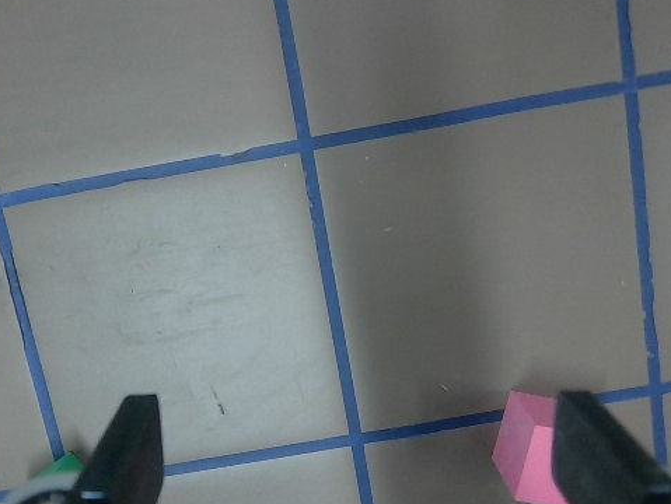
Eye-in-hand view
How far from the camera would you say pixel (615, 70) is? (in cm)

47.3

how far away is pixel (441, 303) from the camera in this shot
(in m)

0.503

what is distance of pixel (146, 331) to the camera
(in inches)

19.7

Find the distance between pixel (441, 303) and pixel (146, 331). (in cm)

22.8

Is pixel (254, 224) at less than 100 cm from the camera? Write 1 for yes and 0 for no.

1

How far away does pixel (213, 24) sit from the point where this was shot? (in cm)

45.7

